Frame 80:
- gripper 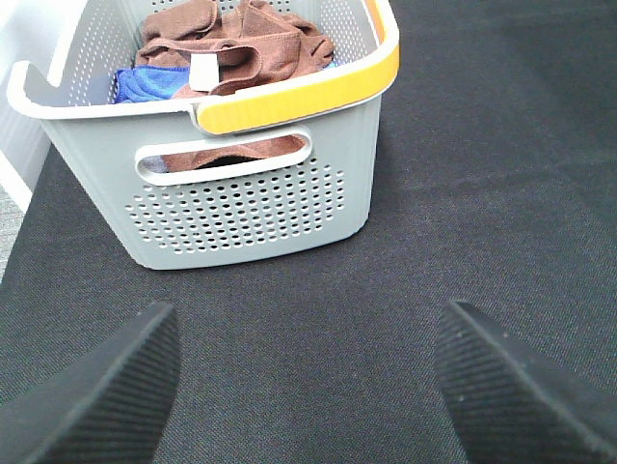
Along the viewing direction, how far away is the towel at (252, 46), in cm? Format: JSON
{"result_cm": 46.6}

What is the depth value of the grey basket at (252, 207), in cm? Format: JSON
{"result_cm": 37.9}

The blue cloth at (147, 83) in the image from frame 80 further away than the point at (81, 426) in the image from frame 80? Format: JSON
{"result": true}

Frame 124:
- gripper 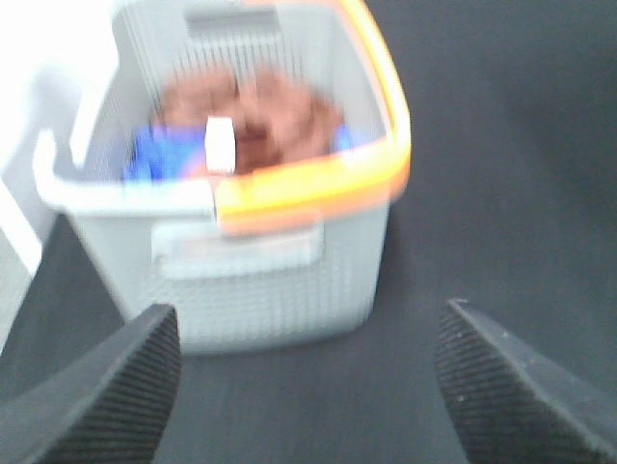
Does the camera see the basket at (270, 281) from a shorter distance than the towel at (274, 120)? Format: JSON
{"result": true}

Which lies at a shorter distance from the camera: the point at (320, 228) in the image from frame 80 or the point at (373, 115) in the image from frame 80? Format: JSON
{"result": "point at (373, 115) in the image from frame 80"}

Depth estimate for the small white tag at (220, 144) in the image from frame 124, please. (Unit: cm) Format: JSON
{"result_cm": 46.9}

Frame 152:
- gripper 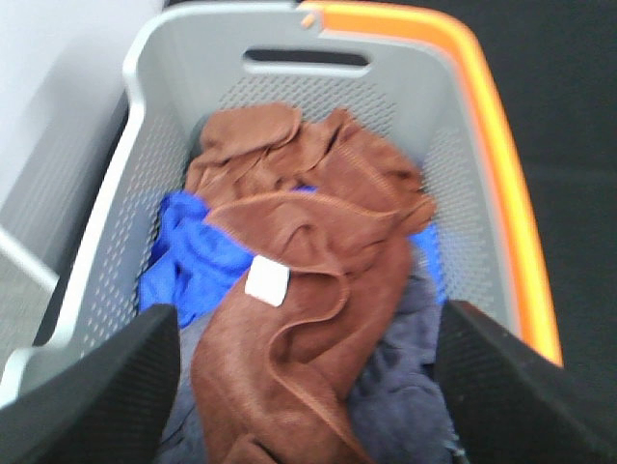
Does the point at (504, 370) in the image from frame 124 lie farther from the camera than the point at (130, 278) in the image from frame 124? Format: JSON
{"result": false}

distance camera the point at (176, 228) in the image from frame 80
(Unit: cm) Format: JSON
{"result_cm": 38.8}

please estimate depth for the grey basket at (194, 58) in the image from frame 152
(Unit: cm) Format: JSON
{"result_cm": 42.5}

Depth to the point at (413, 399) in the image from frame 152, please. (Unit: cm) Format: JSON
{"result_cm": 32.3}

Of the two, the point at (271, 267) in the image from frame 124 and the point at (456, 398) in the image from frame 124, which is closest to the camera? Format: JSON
{"result": "point at (456, 398) in the image from frame 124"}

